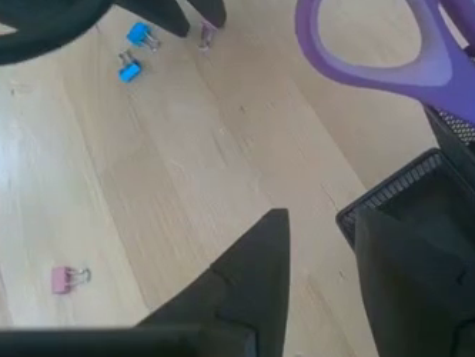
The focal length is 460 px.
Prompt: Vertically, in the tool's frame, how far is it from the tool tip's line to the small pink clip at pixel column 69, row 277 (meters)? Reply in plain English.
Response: 0.115 m down.

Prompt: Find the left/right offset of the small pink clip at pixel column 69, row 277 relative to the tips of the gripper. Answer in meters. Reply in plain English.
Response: Close to 0.147 m to the left.

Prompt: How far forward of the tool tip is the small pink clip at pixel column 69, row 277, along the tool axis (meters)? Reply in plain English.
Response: Close to 0.142 m.

